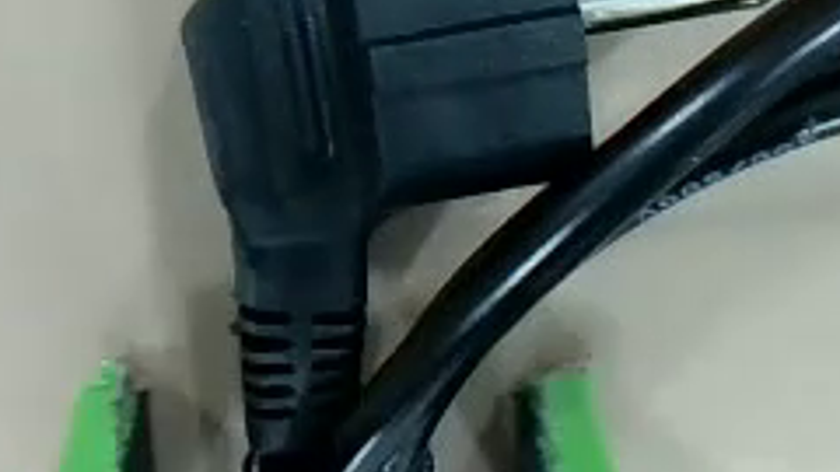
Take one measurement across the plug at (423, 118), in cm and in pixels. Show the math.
Physical size ≈ 3.5 cm
Opposite edges: (208, 153), (584, 92)
Size in the image = sqrt((584 - 208)^2 + (153 - 92)^2) = 381 px
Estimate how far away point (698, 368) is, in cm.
15.1
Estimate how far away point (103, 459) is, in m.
0.131
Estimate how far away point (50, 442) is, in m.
0.156
